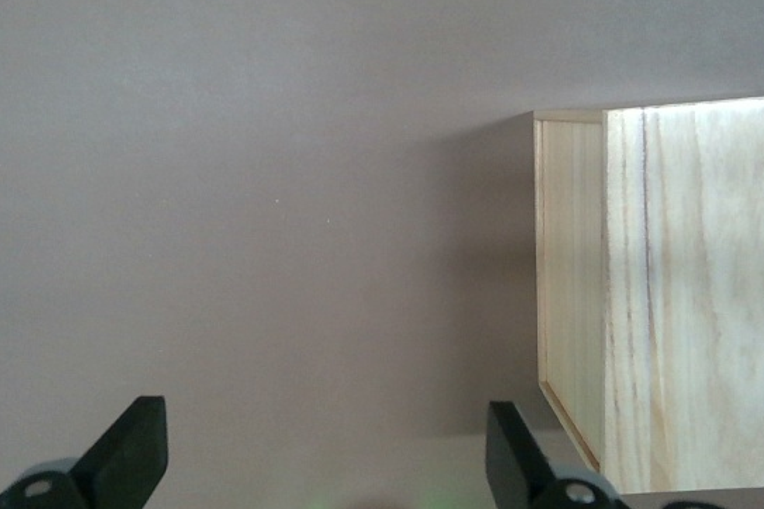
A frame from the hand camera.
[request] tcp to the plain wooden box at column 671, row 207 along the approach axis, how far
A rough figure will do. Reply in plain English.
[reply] The remaining forward travel before the fingers are even with the plain wooden box is 277 millimeters.
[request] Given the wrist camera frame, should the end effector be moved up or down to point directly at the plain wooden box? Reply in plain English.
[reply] Per the wrist feed, pointing the jaws at the plain wooden box needs a move up.
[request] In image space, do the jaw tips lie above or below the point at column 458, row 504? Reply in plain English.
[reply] In the camera image, the jaw tips are above the point at column 458, row 504.
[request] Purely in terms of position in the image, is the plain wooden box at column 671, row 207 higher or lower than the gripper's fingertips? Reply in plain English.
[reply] In the image, the plain wooden box at column 671, row 207 appears higher than the gripper's fingertips.
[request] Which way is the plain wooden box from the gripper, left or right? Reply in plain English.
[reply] Relative to the end effector, the plain wooden box falls on the right.
